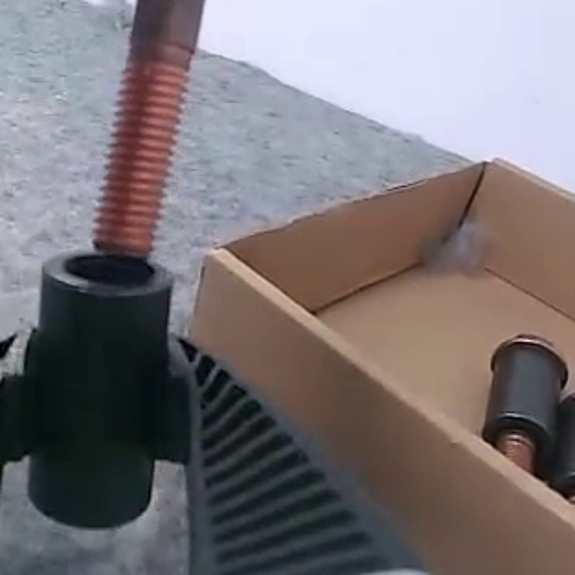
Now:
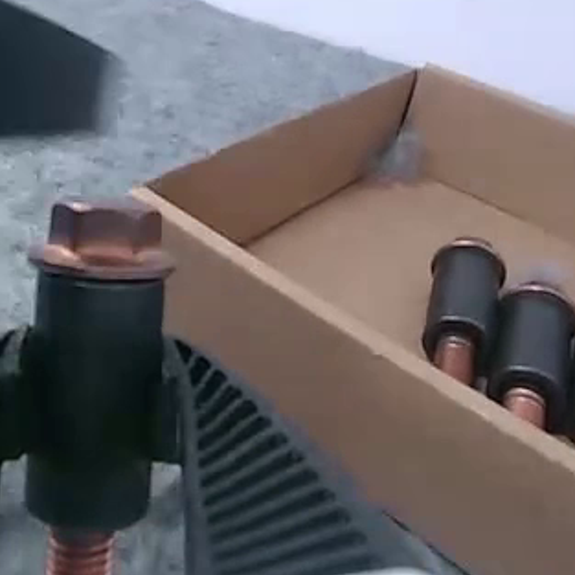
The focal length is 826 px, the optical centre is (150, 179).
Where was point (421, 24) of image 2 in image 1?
[482, 118]
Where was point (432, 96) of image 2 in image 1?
[498, 191]
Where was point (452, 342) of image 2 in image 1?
[514, 440]
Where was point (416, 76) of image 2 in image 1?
[483, 169]
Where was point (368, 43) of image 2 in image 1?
[426, 130]
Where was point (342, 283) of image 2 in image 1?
[400, 367]
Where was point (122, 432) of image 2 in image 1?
on the gripper
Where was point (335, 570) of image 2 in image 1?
on the gripper
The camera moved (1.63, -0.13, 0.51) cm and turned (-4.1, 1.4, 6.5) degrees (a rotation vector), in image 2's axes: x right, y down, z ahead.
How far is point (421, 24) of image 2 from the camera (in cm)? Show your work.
Match in image 1: (482, 118)
Lens distortion: small
Without the rotation = (482, 118) rotated by (4.1, -1.4, -6.5) degrees = (449, 23)
Disparity in x = 449 − 421 = 28 px
Pixels from centre = 449 − 150 = 299 px
Depth = (focal length × move right − pixels from centre × move ahead) ÷ disparity = (826 × 1.63 − 299 × 0.51) ÷ 28 = (1346.38 − 152.49) ÷ 28 = 1193.89 ÷ 28 = 42.6 cm
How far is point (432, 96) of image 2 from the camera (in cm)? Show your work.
Match in image 1: (498, 191)
Lens distortion: small
Without the rotation = (498, 191) rotated by (4.1, -1.4, -6.5) degrees = (471, 94)
Disparity in x = 471 − 432 = 39 px
Pixels from centre = 471 − 150 = 321 px
Depth = (focal length × move right − pixels from centre × move ahead) ÷ disparity = (826 × 1.63 − 321 × 0.51) ÷ 39 = (1346.38 − 163.71) ÷ 39 = 1182.67 ÷ 39 = 30.3 cm
